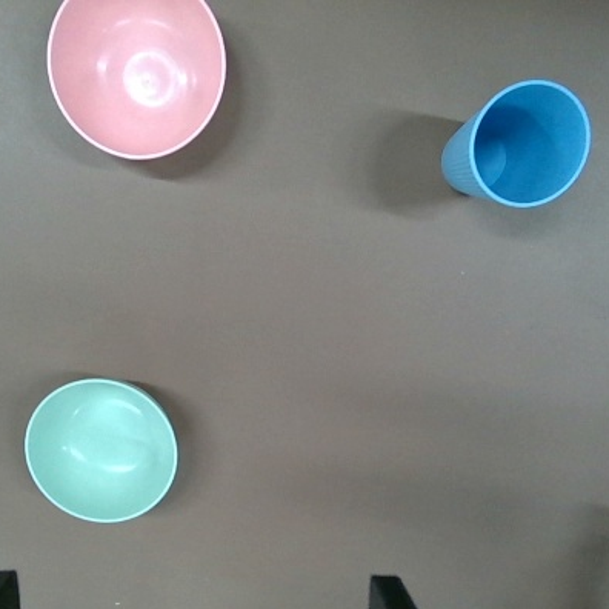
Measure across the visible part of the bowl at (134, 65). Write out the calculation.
Real span: about 13.2 cm
Opposite edges: (51, 79), (223, 79)
Apparent span = 223 - 51 = 172 px
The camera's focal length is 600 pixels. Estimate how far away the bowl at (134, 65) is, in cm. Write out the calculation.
Distance from the camera = focal length * real span / apparent span = 600 * 13.2 / 172 = 46.0 cm
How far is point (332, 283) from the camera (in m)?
0.538
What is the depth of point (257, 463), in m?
0.583
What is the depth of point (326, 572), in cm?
61.2
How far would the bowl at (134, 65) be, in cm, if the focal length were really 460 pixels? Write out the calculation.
Distance from the camera = focal length * real span / apparent span = 460 * 13.2 / 172 = 35.3 cm
